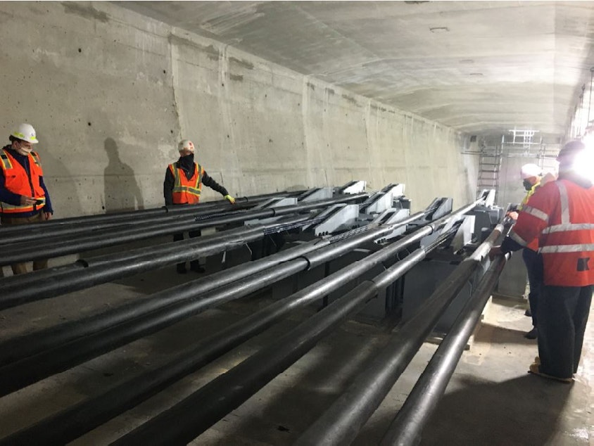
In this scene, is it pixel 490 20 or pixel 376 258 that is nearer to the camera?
pixel 376 258

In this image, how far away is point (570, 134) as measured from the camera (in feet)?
43.2

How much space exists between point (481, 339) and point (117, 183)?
429 centimetres

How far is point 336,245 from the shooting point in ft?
11.3

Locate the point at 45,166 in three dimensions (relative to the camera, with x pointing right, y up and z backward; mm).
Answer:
(-2600, 585, -4758)

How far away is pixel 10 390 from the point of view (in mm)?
1531

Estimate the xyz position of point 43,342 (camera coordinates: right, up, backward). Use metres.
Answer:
(-0.92, -0.44, -1.68)

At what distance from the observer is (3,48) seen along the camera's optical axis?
4.41 m

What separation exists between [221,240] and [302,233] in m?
1.62

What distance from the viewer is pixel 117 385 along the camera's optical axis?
184 cm

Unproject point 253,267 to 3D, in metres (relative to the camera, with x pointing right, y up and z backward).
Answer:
(-0.26, -0.26, -2.70)

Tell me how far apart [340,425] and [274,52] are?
22.2ft

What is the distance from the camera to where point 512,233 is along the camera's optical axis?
3.15 metres

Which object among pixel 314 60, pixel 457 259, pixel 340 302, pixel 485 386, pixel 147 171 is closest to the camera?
pixel 340 302

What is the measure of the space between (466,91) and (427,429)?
932 cm

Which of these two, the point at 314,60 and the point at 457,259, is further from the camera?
the point at 314,60

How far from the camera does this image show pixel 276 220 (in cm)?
462

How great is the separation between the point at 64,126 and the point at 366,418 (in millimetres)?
4688

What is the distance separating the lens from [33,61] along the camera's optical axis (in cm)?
467

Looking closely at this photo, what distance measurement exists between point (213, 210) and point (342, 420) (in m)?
3.33

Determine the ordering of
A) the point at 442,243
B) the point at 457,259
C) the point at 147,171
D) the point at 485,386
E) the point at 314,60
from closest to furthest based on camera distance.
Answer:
the point at 485,386, the point at 457,259, the point at 442,243, the point at 147,171, the point at 314,60

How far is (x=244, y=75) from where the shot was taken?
760 centimetres

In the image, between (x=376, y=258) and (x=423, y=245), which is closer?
(x=376, y=258)
